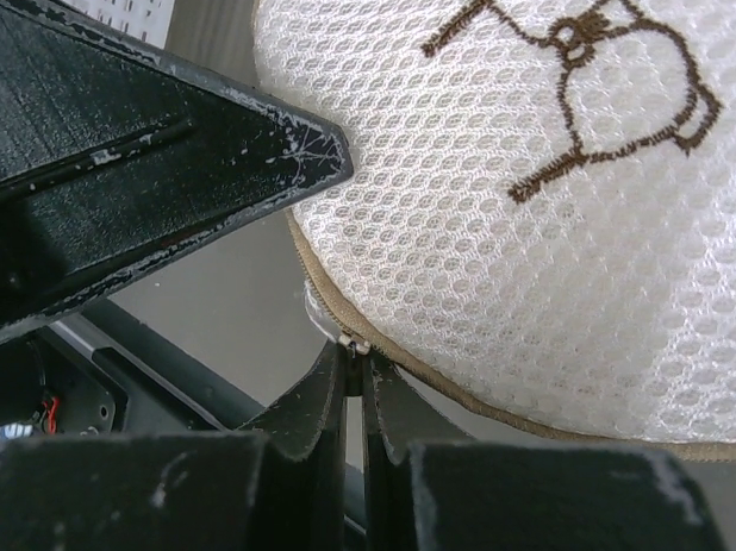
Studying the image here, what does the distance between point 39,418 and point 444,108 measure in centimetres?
37.4

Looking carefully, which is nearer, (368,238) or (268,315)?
(368,238)

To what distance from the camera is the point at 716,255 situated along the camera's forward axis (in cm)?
8.5

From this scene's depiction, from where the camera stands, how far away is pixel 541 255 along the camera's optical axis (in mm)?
98

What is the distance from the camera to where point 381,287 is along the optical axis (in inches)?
4.53

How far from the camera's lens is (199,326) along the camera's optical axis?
27.1 centimetres

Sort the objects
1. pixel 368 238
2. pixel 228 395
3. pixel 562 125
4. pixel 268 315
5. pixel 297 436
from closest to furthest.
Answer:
1. pixel 297 436
2. pixel 562 125
3. pixel 368 238
4. pixel 268 315
5. pixel 228 395

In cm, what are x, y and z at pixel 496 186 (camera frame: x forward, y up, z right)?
(10.3, 2.0, 2.8)

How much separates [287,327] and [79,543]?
211 mm

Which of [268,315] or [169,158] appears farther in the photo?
[268,315]

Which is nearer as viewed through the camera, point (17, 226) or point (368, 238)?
point (17, 226)

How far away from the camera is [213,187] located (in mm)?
101

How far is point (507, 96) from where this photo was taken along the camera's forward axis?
0.323 ft

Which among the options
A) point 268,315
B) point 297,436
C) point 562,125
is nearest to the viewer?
point 297,436

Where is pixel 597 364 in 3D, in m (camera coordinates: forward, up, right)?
(0.096, -0.019, 0.048)

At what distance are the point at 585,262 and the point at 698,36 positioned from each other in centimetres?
4.4

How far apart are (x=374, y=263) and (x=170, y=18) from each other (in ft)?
0.794

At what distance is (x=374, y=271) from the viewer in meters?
0.115

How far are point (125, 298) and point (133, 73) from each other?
0.830 ft

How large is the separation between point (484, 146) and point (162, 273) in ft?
0.792

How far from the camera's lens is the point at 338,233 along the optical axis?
116mm

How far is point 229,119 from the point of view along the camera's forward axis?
10.0 cm

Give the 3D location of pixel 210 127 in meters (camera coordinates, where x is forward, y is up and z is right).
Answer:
(0.098, 0.031, -0.033)
